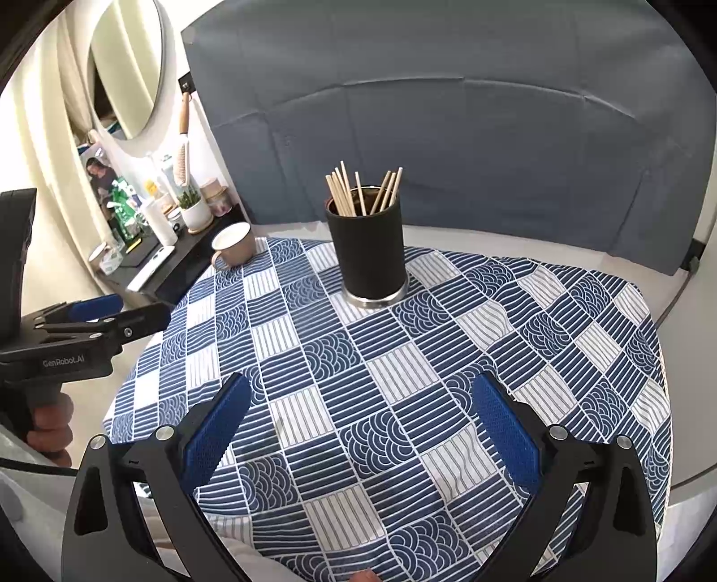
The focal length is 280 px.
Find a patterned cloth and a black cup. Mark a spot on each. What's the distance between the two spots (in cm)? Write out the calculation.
Patterned cloth: pixel (359, 459), depth ≈ 28.3 cm
Black cup: pixel (367, 243), depth ≈ 36.2 cm
Offset across the image ≈ 26.2 cm
Depth offset = 36.2 - 28.3 = 7.9 cm
Total distance = √(offset across the image² + depth offset²) = √(26.2² + 7.9²) = 27.4 cm
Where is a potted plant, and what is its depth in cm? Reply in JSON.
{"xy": [197, 217], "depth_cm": 61.0}
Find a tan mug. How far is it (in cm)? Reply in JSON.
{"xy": [235, 243], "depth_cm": 54.4}
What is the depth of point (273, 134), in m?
0.500
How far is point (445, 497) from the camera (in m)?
0.232
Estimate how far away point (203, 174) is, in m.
0.648
